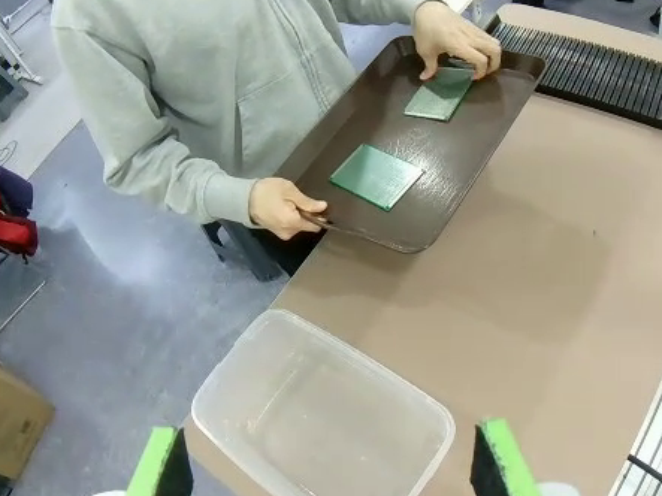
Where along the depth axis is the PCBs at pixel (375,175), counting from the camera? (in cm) About 75.4 cm
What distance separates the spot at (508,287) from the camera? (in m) About 0.786 m
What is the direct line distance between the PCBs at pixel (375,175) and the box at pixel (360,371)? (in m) About 0.274 m
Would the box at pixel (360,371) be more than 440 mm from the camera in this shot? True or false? True
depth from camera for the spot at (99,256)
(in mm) About 2422 mm
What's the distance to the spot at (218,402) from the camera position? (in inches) About 29.3 in
